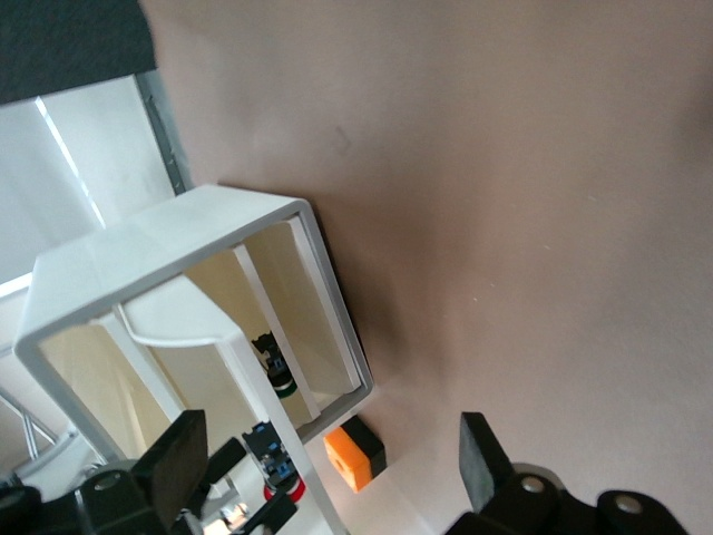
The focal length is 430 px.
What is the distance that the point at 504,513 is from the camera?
0.315 ft

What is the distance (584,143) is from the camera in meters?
0.205

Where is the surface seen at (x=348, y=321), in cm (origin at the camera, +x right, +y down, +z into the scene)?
(-1.4, 6.0, 52.4)

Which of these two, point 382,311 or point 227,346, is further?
point 382,311

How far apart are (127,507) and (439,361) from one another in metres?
0.339

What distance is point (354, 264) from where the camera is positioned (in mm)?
462

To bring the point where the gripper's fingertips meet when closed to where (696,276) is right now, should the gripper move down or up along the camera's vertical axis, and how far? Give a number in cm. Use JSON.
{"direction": "up", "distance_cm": 6.0}

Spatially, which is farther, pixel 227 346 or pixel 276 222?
pixel 276 222

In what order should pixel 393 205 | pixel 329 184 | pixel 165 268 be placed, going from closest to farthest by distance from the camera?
pixel 393 205
pixel 165 268
pixel 329 184

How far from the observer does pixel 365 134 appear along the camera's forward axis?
0.342 m

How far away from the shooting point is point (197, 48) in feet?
1.760

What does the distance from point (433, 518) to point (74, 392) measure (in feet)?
1.663

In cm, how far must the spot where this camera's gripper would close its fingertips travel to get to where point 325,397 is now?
42.2

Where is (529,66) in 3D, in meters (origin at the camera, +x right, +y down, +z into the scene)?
(0.083, -0.101, 0.210)

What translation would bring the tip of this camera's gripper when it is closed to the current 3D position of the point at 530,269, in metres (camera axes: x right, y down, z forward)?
(0.116, -0.064, 0.103)

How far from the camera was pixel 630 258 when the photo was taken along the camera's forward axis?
0.213 meters

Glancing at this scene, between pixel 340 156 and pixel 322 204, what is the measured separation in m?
0.079

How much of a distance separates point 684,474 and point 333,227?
344 millimetres

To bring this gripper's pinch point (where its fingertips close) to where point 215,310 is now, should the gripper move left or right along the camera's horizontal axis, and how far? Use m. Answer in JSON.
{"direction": "left", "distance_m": 0.102}

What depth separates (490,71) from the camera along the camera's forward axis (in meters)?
0.228

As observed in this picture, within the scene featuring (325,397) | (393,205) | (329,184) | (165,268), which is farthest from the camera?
(325,397)

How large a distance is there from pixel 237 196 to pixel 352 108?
27.2 centimetres

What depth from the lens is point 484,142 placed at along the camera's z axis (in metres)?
0.252

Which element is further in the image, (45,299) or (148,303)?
(45,299)

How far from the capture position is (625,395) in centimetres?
25.3

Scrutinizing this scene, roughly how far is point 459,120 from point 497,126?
1.07 inches

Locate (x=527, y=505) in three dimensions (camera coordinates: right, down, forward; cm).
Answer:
(3.9, 5.4, 9.9)
